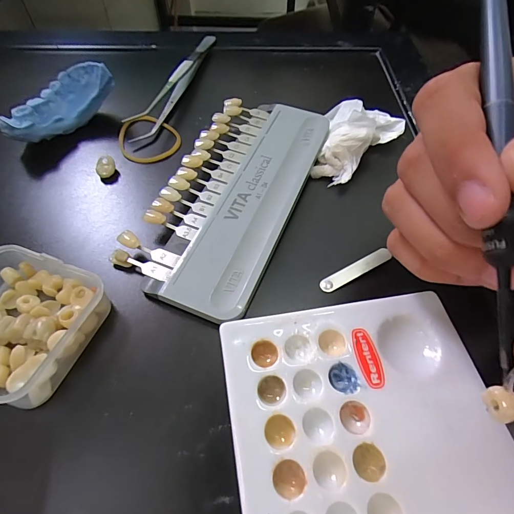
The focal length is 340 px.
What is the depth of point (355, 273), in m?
0.161
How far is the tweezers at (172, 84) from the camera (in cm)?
24.3
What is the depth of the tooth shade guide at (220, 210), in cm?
18.6
